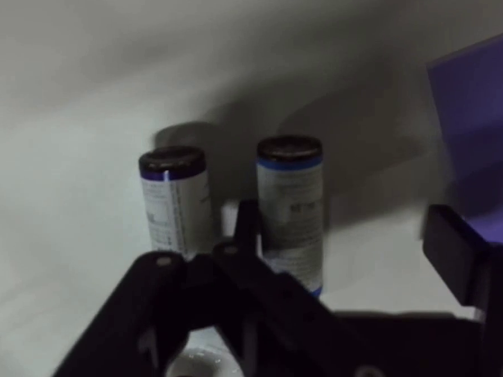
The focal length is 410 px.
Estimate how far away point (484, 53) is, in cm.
14.9
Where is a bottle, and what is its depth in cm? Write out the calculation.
Pixel: (292, 214)
Edges: (261, 216), (323, 215)
Size in pixels = sqrt((323 - 261)^2 + (216 - 215)^2) = 62 px
True size ≈ 2.2 cm
Depth = focal length * true size / size in pixels = 410 * 2.2 / 62 = 14.5 cm
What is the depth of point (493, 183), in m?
0.17
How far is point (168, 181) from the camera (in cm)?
14.3
